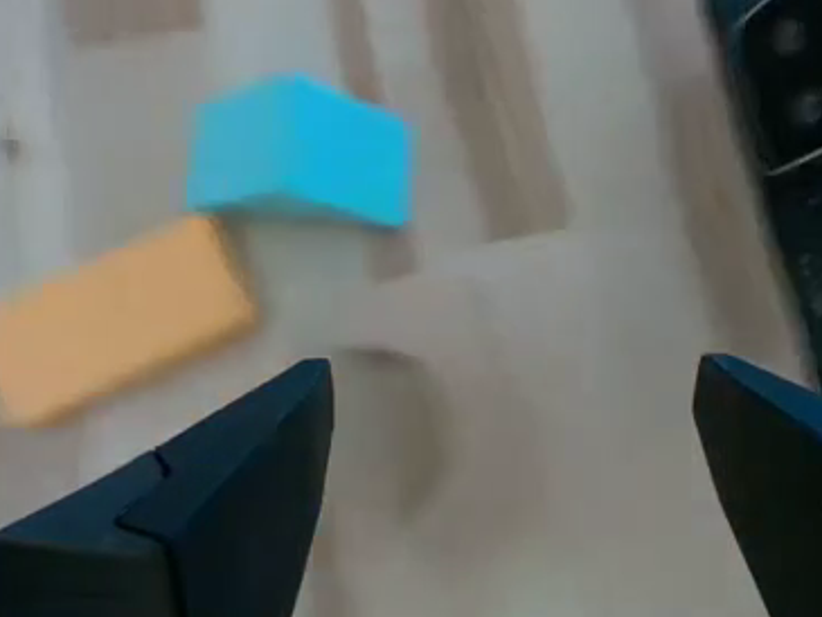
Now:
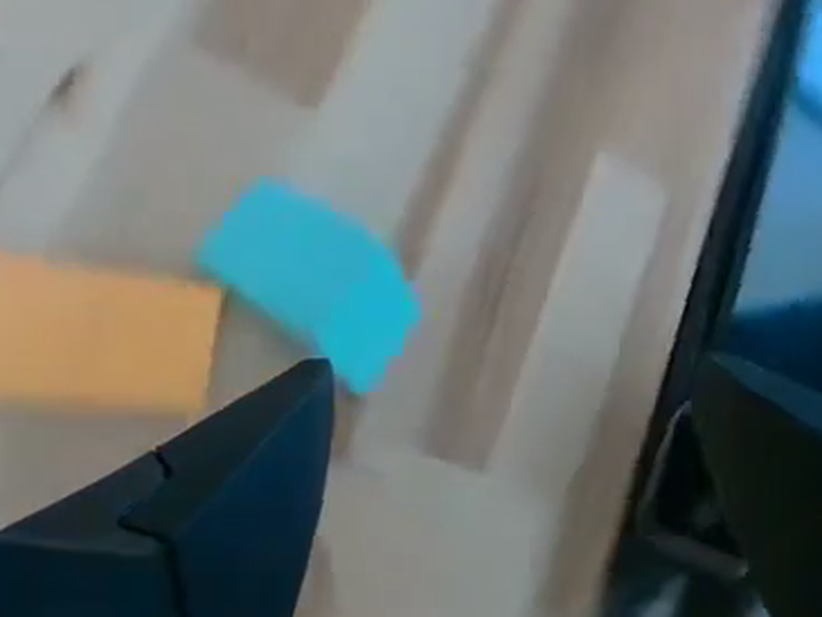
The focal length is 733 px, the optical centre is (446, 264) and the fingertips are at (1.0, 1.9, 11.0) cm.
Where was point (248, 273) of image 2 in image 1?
[238, 185]
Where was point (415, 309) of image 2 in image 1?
[402, 124]
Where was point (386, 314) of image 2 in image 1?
[378, 145]
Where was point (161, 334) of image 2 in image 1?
[178, 277]
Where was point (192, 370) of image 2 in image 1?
[223, 291]
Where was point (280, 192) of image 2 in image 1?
[223, 106]
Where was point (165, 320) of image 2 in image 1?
[175, 265]
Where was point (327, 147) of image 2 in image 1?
[240, 47]
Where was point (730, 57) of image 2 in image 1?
out of view
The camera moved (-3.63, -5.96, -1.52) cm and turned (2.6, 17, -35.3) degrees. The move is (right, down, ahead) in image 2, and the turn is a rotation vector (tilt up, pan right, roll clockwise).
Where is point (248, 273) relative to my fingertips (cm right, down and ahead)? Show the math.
Match in image 1: (238, 185)
Lens distortion: small
With the camera's turn undone = (238, 185) rotated by (-2.6, -17, 35.3) degrees = (81, 21)
Disparity in y = 21 - 273 = -252 px
Pixels from centre = 21 - 264 = -243 px
Depth = (focal length × move down - pixels from centre × move ahead) / disparity = (733 × (-5.96) - (-243) × (-1.52)) / (-252) = (-4368.68 - 369.36) / (-252) = -4738.04 / (-252) = 18.8 cm
Right of the camera = (x - centre x) × depth / focal length = (248 - 446) × 18.8 / 733 = -5.1 cm
Down from the camera = (y - centre y) × depth / focal length = (273 - 264) × 18.8 / 733 = 0.2 cm
From the fingertips = (right, down, depth) - fingertips = (-5.1, 0.2, 18.8) - (1.0, 1.9, 11.0) = (-6.1, -1.7, 7.8) cm
Between the fingers? no
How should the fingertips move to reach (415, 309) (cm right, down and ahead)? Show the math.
Match in image 1: (402, 124)
Lens distortion: small
With the camera's turn undone = (402, 124) rotated by (-2.6, -17, 35.3) degrees = (274, 85)
Disparity in y = 85 - 309 = -224 px
Pixels from centre = 85 - 264 = -179 px
Depth = (focal length × move down - pixels from centre × move ahead) / disparity = (733 × (-5.96) - (-179) × (-1.52)) / (-224) = (-4368.68 - 272.08) / (-224) = -4640.76 / (-224) = 20.7 cm
Right of the camera = (x - centre x) × depth / focal length = (415 - 446) × 20.7 / 733 = -0.9 cm
Down from the camera = (y - centre y) × depth / focal length = (309 - 264) × 20.7 / 733 = 1.3 cm
From the fingertips = (right, down, depth) - fingertips = (-0.9, 1.3, 20.7) - (1.0, 1.9, 11.0) = (-1.9, -0.6, 9.7) cm
Between the fingers? no
